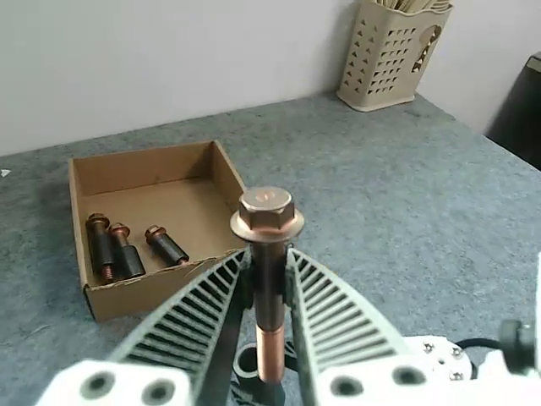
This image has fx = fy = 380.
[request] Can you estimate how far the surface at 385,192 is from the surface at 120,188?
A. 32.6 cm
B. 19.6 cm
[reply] A
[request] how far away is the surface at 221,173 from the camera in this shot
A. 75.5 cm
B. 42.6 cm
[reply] B
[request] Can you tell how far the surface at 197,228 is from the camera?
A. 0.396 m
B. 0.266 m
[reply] A
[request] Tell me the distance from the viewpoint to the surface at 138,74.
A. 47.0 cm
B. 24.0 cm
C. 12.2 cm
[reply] A
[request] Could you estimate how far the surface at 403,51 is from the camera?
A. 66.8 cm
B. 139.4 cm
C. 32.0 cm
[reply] A
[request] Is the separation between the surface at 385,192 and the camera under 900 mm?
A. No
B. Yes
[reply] B
